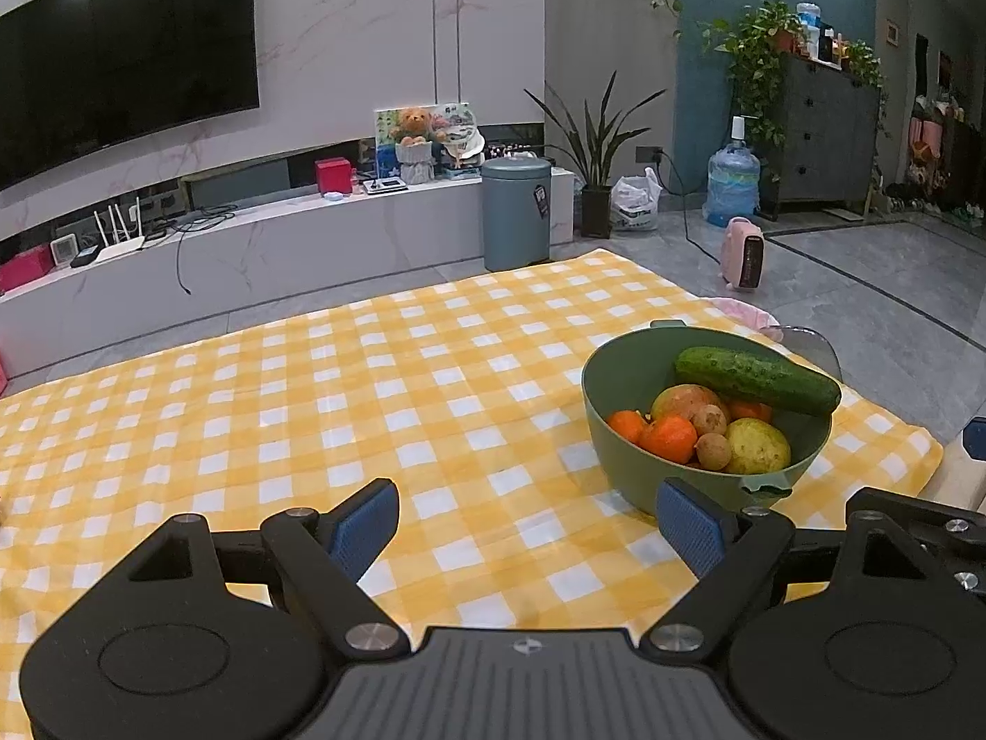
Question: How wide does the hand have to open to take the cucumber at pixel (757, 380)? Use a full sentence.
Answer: The cucumber at pixel (757, 380) is approximately 1.3 inches in width.

